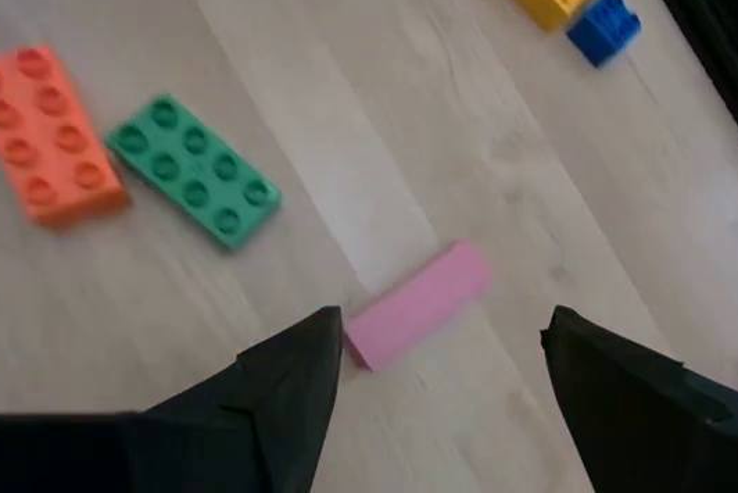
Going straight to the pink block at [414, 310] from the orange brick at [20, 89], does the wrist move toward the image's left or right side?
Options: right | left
right
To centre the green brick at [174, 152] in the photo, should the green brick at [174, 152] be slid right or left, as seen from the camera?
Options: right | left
right
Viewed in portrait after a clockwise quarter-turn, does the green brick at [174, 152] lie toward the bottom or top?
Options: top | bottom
top
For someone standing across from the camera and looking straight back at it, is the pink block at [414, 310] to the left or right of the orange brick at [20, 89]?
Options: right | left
left
